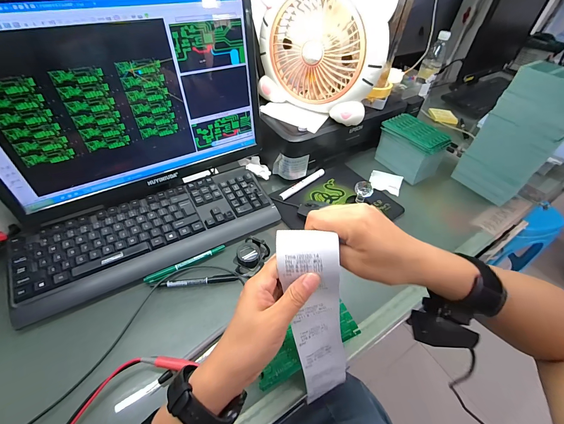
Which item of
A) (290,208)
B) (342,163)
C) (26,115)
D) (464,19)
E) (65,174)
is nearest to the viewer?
(26,115)

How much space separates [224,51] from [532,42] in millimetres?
1519

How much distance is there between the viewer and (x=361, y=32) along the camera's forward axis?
19.07 inches

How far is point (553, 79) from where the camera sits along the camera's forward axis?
484 millimetres

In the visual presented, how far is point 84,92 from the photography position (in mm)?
390

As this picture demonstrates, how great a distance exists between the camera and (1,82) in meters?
0.339

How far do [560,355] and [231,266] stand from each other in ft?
1.382

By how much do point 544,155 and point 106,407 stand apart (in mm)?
844

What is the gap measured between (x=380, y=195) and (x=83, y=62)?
87.1 cm

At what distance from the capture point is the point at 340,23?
57.8 centimetres

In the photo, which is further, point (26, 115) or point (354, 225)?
point (26, 115)

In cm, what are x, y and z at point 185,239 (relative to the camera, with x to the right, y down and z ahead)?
(-17.3, 5.0, 48.5)

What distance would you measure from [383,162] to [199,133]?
474 millimetres

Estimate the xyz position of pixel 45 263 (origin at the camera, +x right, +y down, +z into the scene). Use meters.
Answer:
(-0.373, 0.081, 0.428)

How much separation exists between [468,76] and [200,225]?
109.4cm

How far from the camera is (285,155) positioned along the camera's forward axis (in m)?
0.599

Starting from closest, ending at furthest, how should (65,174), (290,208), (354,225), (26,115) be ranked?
(354,225), (26,115), (65,174), (290,208)

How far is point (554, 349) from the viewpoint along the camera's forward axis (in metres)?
0.270

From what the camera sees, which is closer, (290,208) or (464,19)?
(290,208)

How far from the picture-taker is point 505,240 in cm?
62.7

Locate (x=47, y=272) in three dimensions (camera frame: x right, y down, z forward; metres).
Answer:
(-0.362, 0.094, 0.419)

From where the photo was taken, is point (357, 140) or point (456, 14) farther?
point (456, 14)

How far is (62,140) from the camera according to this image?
1.332ft
